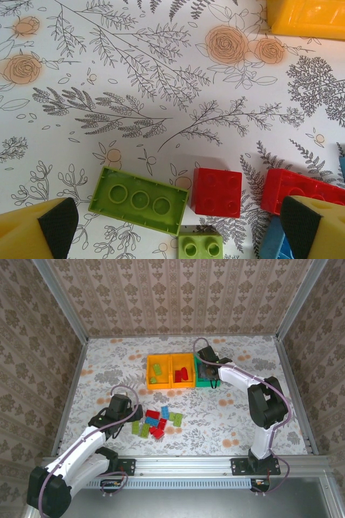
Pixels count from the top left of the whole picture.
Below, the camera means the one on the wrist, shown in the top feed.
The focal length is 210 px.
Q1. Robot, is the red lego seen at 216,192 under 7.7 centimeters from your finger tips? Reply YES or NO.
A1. YES

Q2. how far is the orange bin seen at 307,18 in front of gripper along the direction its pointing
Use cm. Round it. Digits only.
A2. 12

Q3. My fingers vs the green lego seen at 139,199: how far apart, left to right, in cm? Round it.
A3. 3 to the left

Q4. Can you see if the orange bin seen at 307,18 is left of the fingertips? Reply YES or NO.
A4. NO

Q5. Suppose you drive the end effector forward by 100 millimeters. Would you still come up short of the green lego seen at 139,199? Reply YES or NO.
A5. NO

